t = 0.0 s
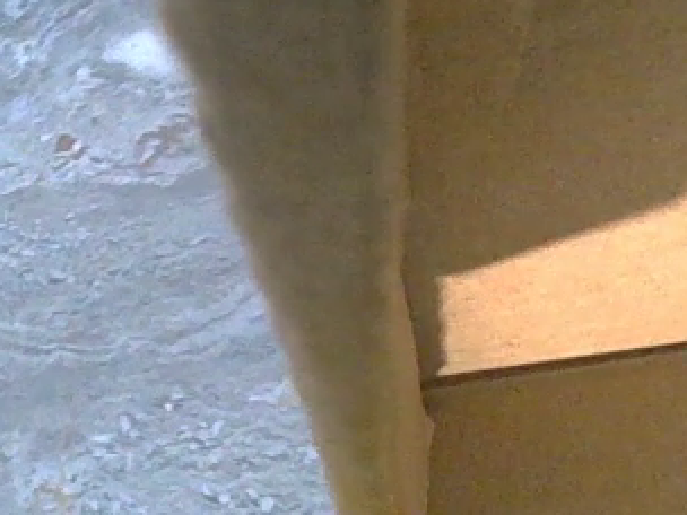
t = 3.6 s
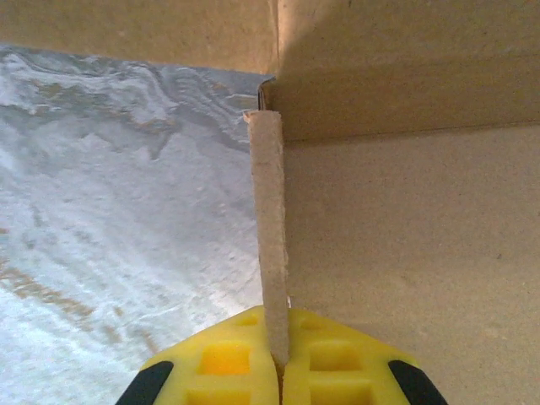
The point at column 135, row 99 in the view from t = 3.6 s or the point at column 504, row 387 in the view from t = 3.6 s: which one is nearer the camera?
point at column 504, row 387 in the view from t = 3.6 s
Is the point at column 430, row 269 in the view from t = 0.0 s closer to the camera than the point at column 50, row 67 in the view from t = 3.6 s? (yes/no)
Yes.
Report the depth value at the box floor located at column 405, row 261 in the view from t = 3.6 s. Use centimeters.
10.4
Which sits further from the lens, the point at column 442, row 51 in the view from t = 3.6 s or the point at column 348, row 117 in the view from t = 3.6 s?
point at column 348, row 117 in the view from t = 3.6 s
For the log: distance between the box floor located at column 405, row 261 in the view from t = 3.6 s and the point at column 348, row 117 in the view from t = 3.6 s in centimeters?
4.9
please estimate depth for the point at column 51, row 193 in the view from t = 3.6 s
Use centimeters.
13.3
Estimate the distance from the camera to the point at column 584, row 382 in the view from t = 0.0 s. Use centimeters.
12.9
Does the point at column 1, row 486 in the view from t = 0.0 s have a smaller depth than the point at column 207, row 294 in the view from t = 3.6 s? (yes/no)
No.
